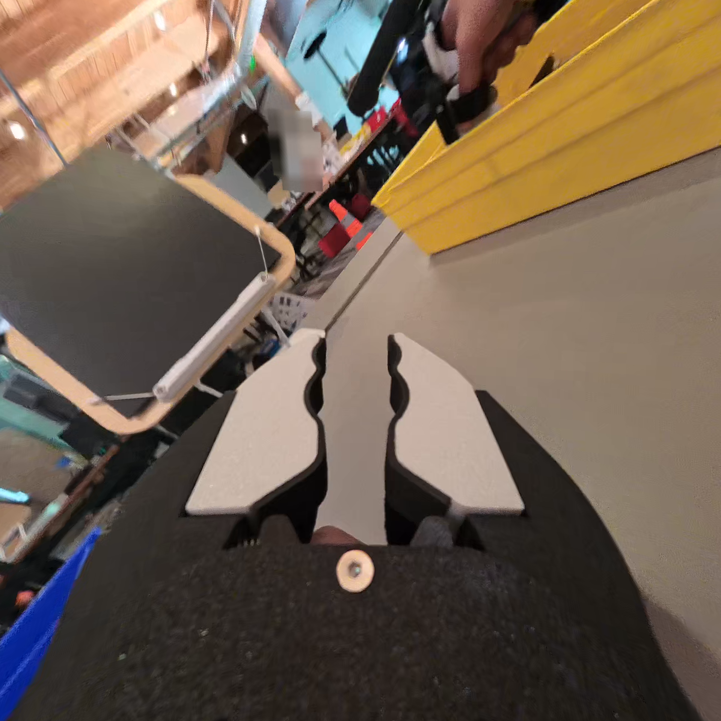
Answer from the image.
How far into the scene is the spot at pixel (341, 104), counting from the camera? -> 4670 millimeters.
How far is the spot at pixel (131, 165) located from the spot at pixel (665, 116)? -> 644 millimeters.
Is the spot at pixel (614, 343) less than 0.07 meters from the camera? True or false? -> False.
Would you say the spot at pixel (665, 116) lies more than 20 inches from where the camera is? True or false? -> False.
